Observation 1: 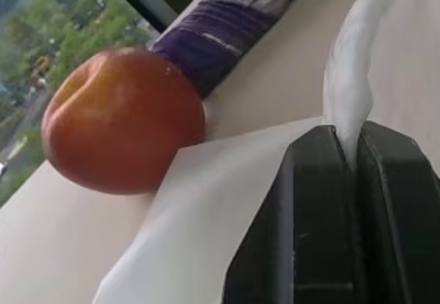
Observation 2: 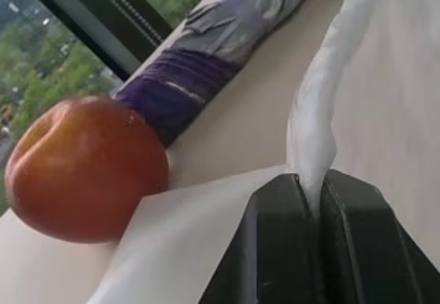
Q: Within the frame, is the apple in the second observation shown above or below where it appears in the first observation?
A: below
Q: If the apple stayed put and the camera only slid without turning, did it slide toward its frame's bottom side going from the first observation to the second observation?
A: no
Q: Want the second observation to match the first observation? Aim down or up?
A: down
